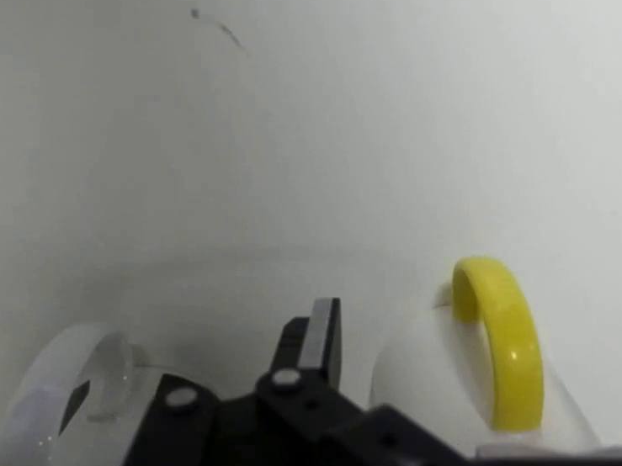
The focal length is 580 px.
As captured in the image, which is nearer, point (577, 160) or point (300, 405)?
point (300, 405)

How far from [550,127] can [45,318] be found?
0.728 ft

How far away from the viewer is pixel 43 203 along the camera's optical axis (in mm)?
237

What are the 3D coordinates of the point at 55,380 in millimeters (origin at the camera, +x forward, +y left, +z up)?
(196, 81, -48)

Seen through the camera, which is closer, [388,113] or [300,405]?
[300,405]

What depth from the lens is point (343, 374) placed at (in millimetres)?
263

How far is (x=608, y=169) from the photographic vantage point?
22.5cm

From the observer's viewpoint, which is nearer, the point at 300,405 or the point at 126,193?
the point at 300,405

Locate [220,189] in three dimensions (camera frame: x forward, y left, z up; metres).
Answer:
(0.233, 0.034, 0.017)

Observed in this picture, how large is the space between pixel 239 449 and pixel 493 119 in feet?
0.53

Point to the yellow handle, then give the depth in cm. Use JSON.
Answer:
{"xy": [516, 367], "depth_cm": 17.7}

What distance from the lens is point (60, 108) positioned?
0.733 ft

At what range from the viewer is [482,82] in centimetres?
21.4

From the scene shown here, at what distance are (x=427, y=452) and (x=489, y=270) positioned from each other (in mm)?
129

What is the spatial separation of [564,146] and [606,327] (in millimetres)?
91

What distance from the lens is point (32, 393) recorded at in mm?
192

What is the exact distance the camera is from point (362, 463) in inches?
3.31

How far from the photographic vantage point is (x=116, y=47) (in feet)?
0.71
